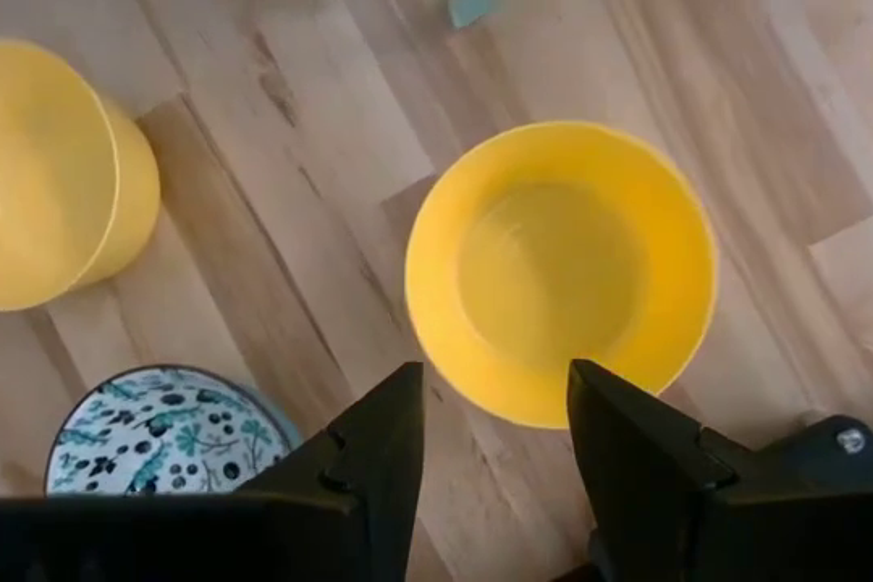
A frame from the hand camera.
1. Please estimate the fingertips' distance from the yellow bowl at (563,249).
14.7 centimetres
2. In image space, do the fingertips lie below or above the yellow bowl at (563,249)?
Below
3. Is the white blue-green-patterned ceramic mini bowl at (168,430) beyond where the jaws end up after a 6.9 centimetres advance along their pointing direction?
Yes
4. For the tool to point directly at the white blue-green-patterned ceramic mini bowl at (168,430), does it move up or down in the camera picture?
Down
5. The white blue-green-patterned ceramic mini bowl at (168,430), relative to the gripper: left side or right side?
Left
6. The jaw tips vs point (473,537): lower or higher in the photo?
Higher
